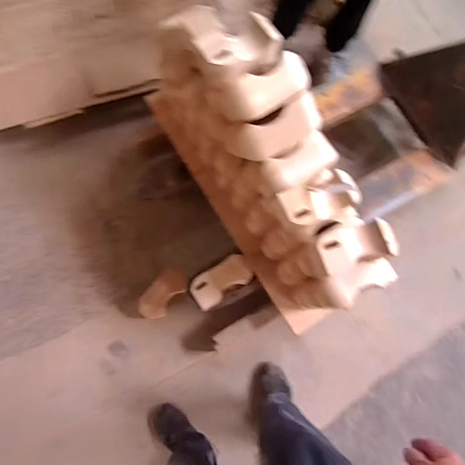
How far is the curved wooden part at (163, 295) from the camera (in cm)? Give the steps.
Opposite edges: (181, 272), (143, 316)
Physical span ≈ 20.3 cm
Span in the image = √((181 − 143)² + (316 − 272)²) = 58 px
Focal length ≈ 350 px
Depth = focal length × physical span ÷ span in the image = 350 × 20.3 ÷ 58 = 122.5 cm
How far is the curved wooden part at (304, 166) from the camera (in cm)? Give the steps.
Opposite edges: (267, 188), (334, 148)
Physical span ≈ 18.3 cm
Span in the image = √((334 − 267)² + (188 − 148)²) = 78 px
Depth = focal length × physical span ÷ span in the image = 350 × 18.3 ÷ 78 = 82.1 cm
